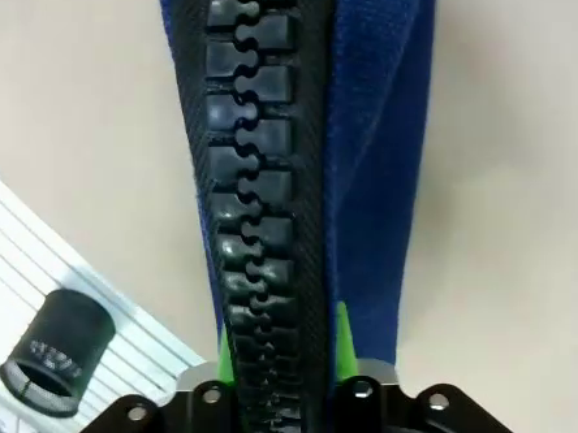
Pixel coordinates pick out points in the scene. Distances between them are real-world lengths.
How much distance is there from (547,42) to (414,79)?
5.3 centimetres

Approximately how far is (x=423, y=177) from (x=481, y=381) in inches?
5.20

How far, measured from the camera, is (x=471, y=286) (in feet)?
0.660

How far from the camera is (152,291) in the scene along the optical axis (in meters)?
0.219

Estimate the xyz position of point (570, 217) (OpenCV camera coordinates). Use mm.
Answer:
(121, 0, 178)

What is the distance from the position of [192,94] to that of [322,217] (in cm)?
2.9

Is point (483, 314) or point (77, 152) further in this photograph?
point (483, 314)

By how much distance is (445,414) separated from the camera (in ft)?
0.312

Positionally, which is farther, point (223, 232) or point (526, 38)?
point (526, 38)

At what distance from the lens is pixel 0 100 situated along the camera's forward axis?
0.172 metres

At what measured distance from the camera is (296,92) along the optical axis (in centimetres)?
6.8

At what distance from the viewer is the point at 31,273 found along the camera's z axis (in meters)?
0.418

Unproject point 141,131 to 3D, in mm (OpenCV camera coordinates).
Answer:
(-57, -33, 175)

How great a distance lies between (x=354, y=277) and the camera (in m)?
0.186

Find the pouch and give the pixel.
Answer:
[362,92]

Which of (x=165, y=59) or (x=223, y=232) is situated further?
(x=165, y=59)

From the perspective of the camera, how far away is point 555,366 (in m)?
0.226
